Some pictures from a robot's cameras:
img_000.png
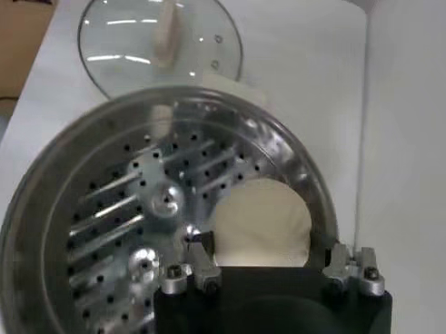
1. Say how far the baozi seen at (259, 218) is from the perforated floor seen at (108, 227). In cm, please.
about 17.8 cm
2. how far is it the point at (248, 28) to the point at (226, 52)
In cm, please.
about 7.4 cm
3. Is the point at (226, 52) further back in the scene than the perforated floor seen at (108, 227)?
yes
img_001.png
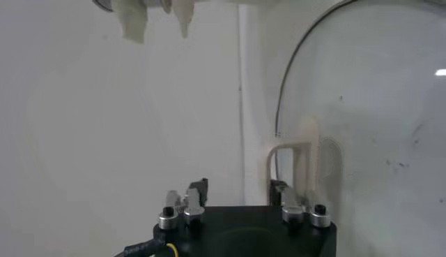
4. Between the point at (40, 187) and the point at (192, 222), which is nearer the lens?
the point at (192, 222)
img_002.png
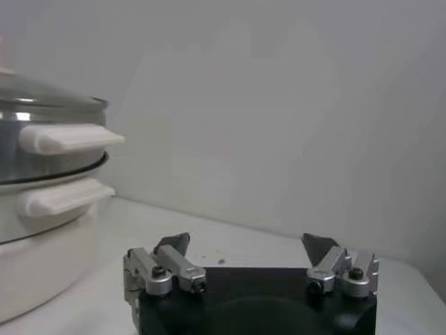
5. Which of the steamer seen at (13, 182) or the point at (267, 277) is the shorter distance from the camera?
the point at (267, 277)
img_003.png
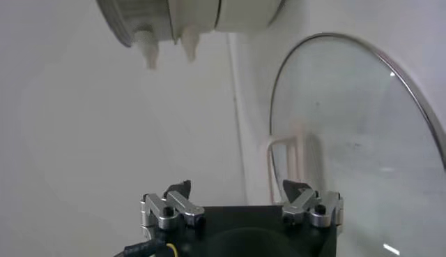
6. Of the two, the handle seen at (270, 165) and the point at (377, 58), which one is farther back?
the handle seen at (270, 165)
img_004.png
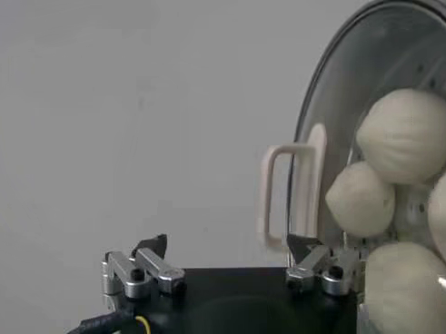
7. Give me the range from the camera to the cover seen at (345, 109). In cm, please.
about 32.5 cm
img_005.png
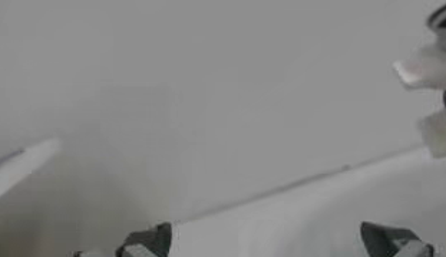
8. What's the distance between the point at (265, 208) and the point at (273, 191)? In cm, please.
about 5.2 cm
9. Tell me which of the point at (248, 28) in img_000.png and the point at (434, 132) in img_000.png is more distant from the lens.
the point at (248, 28) in img_000.png
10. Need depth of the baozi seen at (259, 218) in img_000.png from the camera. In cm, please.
about 22.4 cm
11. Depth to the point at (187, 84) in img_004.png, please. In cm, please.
about 54.6 cm
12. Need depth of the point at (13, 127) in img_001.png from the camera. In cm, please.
about 53.6 cm
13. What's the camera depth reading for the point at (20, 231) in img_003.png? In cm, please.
about 59.8 cm
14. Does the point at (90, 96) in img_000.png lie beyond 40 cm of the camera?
yes
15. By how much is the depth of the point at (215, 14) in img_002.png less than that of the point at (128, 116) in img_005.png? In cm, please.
17.5 cm
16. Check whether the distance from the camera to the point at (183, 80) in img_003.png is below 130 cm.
yes
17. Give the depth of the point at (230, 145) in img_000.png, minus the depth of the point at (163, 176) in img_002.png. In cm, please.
-29.3 cm
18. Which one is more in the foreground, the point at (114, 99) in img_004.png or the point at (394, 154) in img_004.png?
the point at (394, 154) in img_004.png
